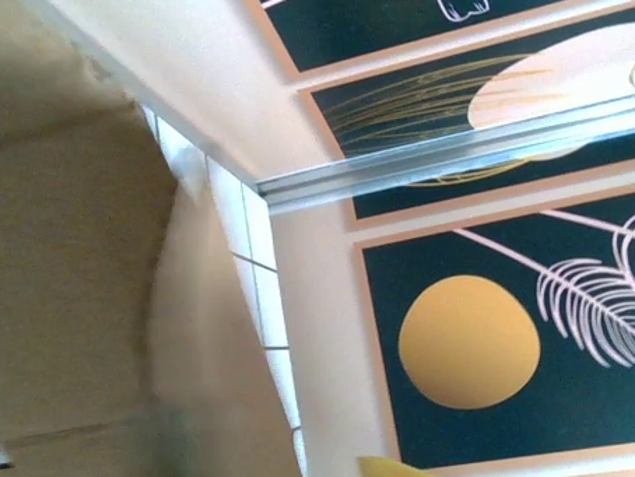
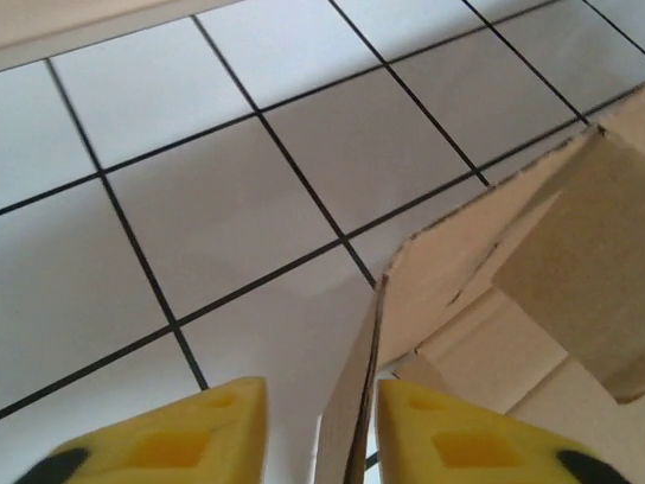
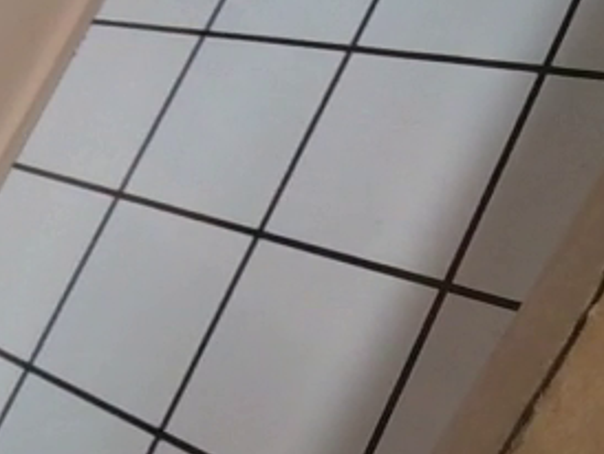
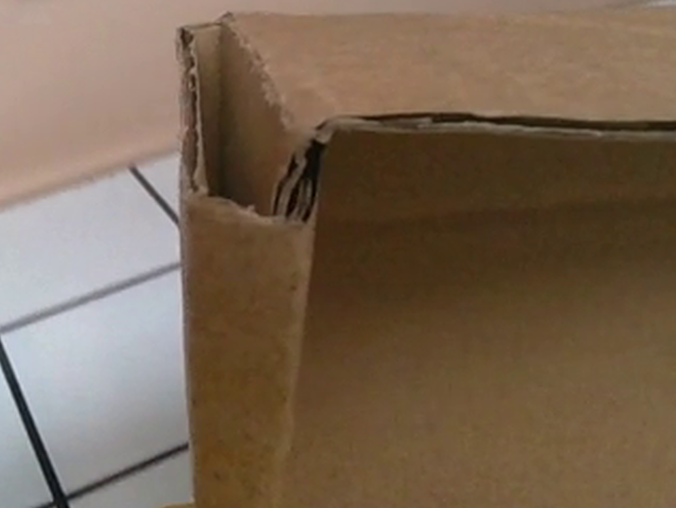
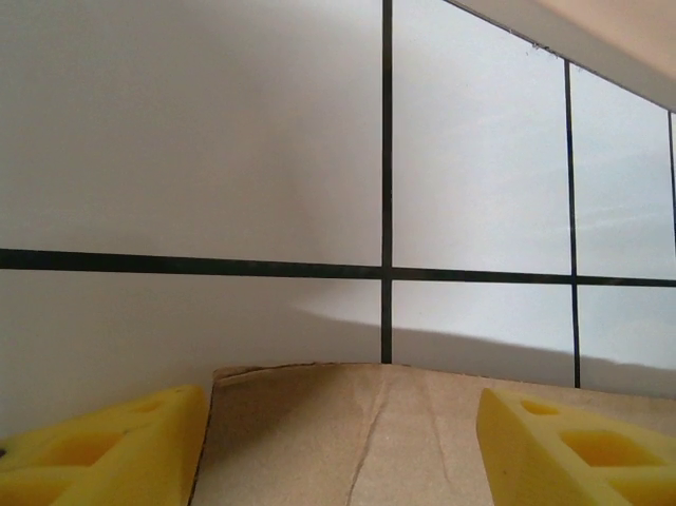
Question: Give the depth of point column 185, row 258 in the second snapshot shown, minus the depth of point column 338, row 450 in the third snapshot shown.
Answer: -8.2 centimeters

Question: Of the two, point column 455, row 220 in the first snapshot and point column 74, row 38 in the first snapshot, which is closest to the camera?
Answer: point column 74, row 38 in the first snapshot

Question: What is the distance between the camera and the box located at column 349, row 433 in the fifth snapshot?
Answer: 11.6 centimeters

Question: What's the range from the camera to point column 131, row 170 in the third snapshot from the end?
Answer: 46.6 centimeters

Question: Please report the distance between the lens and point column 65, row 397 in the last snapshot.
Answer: 8.4 centimeters

